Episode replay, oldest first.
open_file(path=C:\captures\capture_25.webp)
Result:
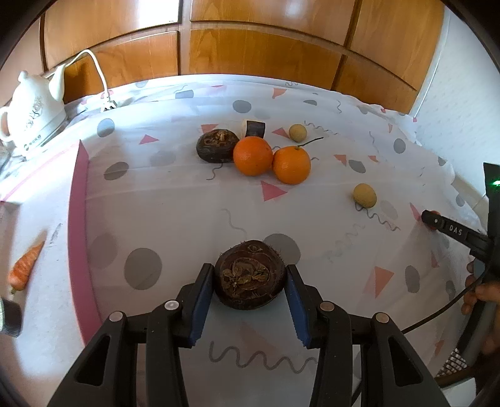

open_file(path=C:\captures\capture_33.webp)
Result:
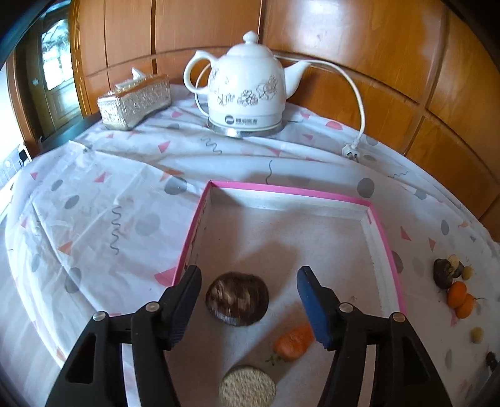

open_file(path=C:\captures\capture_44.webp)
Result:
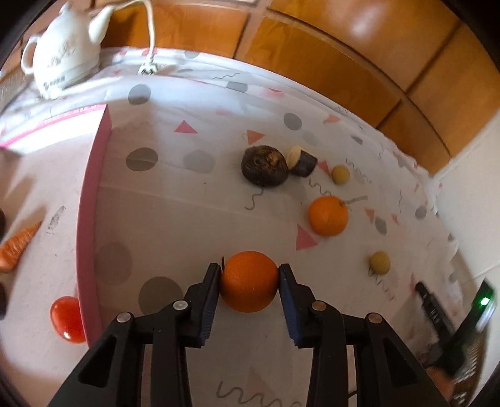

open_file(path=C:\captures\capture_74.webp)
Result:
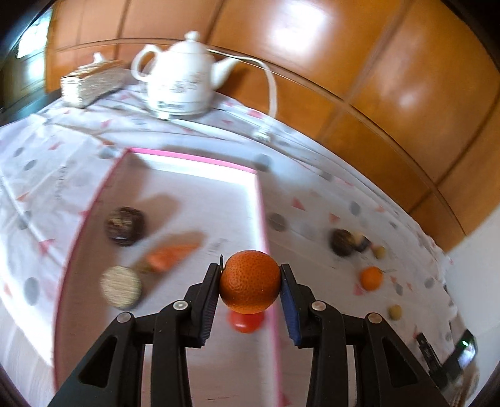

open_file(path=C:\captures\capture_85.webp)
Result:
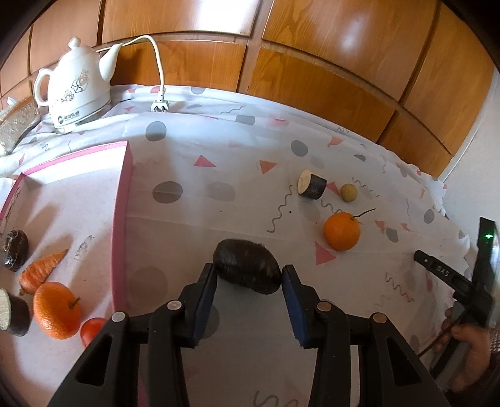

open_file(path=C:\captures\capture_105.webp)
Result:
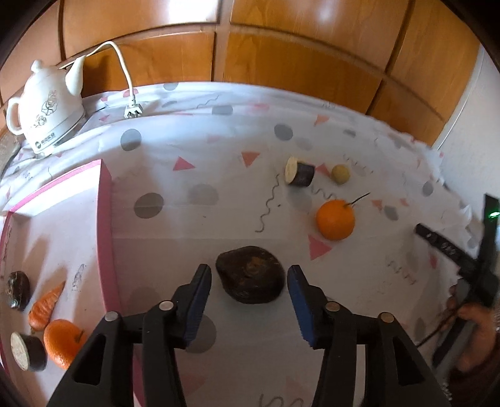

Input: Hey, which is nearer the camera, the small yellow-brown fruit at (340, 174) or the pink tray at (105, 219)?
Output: The pink tray.
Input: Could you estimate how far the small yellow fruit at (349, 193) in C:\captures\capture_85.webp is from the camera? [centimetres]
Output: Approx. 23.4 cm.
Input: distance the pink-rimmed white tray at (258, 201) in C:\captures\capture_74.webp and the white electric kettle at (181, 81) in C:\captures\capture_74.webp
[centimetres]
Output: Approx. 27.5 cm.
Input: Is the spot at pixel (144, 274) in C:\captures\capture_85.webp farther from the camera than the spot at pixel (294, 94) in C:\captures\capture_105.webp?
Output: No.
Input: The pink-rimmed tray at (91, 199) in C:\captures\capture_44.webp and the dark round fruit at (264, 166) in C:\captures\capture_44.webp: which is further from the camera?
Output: The dark round fruit.
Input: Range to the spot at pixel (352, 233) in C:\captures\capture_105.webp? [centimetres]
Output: Approx. 18.7 cm.
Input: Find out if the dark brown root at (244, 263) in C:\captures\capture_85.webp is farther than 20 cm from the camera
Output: No.
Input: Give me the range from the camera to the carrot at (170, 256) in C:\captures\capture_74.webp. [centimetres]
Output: Approx. 15.9 cm.
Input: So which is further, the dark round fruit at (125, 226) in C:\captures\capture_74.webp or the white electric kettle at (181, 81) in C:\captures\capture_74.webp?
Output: The white electric kettle.
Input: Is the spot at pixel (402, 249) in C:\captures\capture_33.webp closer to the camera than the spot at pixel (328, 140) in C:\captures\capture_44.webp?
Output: Yes.
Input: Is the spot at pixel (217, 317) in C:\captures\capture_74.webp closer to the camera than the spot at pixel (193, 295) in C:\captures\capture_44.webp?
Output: No.
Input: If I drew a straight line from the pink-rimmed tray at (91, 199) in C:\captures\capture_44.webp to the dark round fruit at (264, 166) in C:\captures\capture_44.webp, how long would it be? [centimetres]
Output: Approx. 14.5 cm.
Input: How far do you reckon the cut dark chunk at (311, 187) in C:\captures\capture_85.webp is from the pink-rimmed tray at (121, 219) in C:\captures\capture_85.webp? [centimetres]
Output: Approx. 19.1 cm.
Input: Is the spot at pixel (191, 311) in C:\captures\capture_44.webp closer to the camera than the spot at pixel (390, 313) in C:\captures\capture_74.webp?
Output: Yes.
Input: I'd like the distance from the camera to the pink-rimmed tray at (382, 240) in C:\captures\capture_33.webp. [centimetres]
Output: Approx. 15.7 cm.
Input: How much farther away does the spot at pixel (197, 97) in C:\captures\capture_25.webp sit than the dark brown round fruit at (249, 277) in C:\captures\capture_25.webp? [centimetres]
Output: Approx. 15.2 cm.
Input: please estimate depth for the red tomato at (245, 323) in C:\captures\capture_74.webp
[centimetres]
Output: Approx. 14.2 cm.
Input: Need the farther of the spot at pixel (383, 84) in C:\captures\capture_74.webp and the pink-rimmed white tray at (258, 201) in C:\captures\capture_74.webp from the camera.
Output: The spot at pixel (383, 84) in C:\captures\capture_74.webp.
